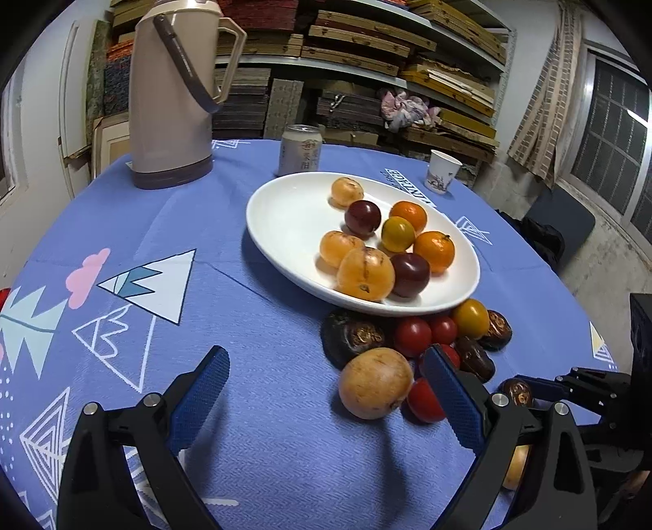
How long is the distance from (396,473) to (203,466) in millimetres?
114

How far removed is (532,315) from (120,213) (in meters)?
0.57

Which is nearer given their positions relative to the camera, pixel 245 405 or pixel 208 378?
pixel 208 378

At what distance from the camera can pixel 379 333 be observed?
0.17m

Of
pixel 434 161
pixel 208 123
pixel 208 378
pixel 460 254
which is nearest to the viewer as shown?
pixel 208 378

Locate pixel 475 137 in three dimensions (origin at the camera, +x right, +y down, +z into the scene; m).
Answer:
(0.934, -0.883, 1.194)

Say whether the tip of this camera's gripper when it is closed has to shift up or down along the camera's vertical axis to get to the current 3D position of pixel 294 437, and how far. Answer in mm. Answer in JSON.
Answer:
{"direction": "down", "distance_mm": 59}

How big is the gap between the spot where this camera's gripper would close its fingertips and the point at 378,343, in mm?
50

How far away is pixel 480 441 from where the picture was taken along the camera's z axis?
5.6cm

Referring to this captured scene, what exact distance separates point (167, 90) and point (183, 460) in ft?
1.36

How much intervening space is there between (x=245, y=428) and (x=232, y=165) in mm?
423

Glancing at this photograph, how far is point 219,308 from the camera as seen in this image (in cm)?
18.4

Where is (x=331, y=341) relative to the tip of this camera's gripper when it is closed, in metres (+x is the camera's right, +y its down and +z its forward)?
(0.003, 0.008, 0.034)

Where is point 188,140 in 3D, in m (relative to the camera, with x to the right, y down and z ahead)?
(-0.215, -0.212, 0.301)

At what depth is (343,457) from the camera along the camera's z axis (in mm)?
120

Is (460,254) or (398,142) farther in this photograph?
(398,142)

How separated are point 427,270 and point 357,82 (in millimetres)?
1419

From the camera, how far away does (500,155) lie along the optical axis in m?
1.28

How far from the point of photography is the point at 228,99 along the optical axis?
38.57 inches

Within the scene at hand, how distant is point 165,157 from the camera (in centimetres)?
29.5

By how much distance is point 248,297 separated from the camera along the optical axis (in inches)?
7.80

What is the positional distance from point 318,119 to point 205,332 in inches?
54.00

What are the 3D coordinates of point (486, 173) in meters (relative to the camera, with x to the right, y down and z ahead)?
(1.149, -0.749, 1.436)

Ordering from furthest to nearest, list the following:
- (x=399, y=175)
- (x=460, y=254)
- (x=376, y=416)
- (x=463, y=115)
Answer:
(x=463, y=115) > (x=399, y=175) > (x=460, y=254) > (x=376, y=416)

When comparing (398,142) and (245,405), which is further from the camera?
(398,142)

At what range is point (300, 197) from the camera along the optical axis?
0.31 metres

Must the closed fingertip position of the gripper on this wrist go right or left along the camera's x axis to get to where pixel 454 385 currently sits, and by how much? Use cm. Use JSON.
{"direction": "right", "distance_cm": 4.9}
